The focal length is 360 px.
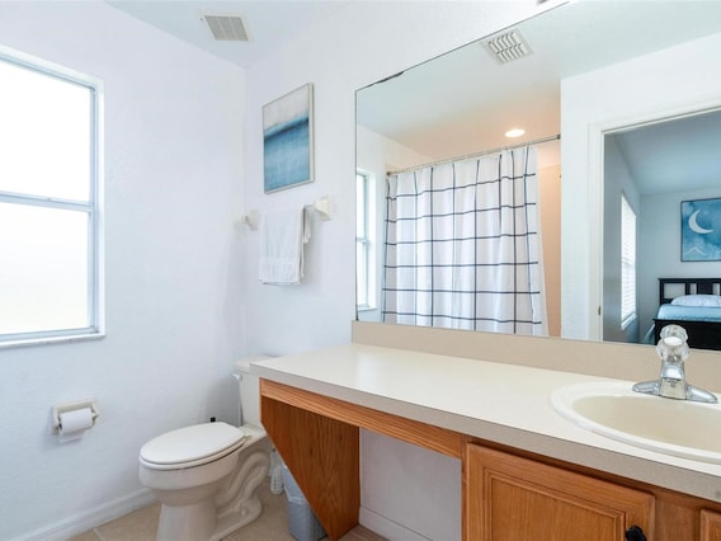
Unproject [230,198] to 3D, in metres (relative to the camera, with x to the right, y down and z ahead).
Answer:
(-0.84, -0.46, 2.35)

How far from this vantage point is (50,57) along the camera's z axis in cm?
169

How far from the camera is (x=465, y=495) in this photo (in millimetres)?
826

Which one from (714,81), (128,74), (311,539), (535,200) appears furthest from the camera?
(128,74)

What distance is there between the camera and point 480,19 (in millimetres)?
1363

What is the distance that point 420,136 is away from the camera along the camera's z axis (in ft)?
5.19

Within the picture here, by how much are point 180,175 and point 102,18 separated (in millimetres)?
803

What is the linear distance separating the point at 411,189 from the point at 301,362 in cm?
89

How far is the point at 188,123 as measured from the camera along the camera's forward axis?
2.15 m

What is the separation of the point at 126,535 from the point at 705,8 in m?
2.87

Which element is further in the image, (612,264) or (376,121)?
(376,121)

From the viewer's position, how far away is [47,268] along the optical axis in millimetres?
1742

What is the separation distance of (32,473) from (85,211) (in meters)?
1.20

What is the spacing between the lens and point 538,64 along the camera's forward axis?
125 cm

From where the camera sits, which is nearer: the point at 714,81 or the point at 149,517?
the point at 714,81

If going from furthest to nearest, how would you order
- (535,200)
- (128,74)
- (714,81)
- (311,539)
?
1. (128,74)
2. (311,539)
3. (535,200)
4. (714,81)

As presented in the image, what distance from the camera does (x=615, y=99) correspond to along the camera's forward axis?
1090 millimetres

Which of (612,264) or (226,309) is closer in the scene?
(612,264)

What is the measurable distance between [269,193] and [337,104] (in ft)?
2.25

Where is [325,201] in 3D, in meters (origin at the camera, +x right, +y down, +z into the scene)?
(-0.18, -0.35, 1.84)

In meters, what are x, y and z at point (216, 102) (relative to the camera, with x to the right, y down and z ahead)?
(-0.90, -1.05, 2.28)

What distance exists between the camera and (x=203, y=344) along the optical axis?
7.21 ft

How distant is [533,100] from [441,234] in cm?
60
